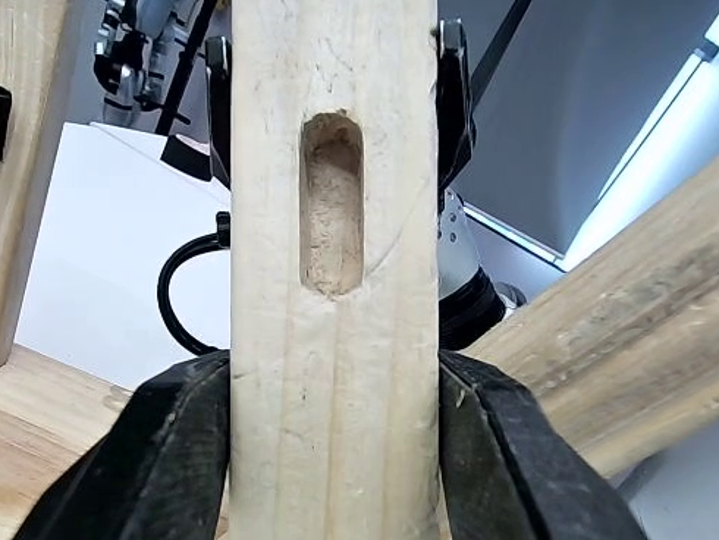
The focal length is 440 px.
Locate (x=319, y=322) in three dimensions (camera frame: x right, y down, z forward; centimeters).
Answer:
(-0.8, 1.0, 8.3)

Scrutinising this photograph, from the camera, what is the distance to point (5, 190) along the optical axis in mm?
200

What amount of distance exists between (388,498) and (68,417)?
212mm

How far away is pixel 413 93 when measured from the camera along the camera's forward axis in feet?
0.31

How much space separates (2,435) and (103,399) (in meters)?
0.05

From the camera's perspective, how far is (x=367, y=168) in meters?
0.09

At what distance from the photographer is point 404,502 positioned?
7.8cm

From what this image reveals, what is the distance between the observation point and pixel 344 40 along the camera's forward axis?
9.4 cm

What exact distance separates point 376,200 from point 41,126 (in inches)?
7.26

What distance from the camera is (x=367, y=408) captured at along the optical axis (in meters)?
0.08

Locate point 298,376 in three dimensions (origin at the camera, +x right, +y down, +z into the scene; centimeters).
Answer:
(-1.1, 2.0, 8.0)

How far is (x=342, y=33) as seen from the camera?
0.10 meters

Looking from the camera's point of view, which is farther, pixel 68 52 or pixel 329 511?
pixel 68 52

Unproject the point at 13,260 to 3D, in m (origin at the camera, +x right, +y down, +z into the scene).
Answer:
(-0.163, -0.004, 0.207)

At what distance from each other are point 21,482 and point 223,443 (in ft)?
0.55

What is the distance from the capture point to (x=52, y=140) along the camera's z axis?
0.682 ft

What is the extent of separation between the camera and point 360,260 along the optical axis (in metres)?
0.09

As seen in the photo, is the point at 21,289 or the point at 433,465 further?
the point at 21,289

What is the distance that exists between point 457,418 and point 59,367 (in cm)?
25.3

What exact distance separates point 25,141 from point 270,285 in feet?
0.59

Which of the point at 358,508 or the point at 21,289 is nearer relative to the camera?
the point at 358,508
